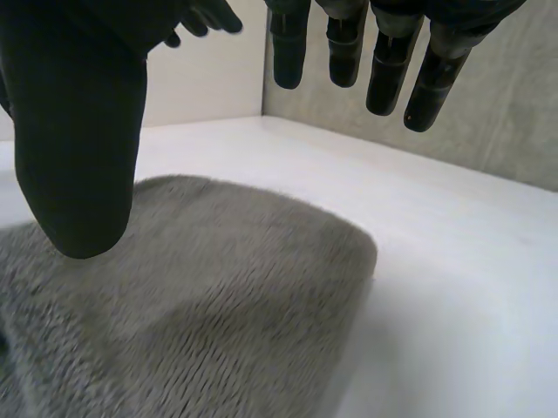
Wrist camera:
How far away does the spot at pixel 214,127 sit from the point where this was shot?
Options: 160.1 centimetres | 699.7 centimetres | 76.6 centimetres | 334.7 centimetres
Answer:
76.6 centimetres
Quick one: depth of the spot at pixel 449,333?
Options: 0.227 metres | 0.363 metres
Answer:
0.227 metres
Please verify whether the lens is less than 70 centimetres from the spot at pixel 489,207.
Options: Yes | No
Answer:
Yes
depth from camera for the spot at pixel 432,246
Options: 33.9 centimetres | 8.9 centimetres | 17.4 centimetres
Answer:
33.9 centimetres
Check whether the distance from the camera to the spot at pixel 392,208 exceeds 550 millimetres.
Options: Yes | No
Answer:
No
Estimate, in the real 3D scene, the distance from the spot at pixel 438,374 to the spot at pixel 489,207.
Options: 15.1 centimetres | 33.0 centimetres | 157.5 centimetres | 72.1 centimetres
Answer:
33.0 centimetres
